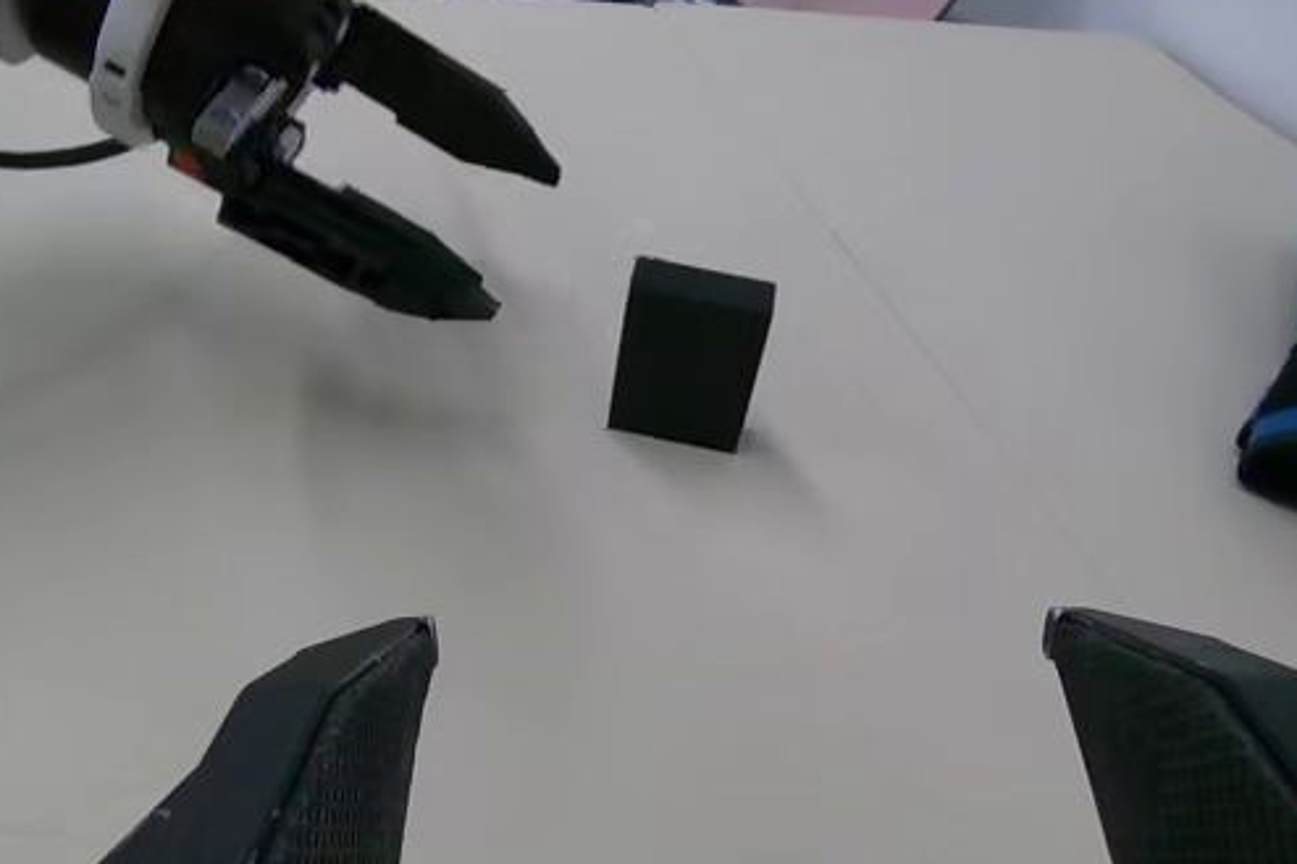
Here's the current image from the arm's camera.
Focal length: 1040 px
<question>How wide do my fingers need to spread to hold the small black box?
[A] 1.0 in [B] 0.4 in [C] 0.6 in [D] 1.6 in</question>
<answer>[D]</answer>
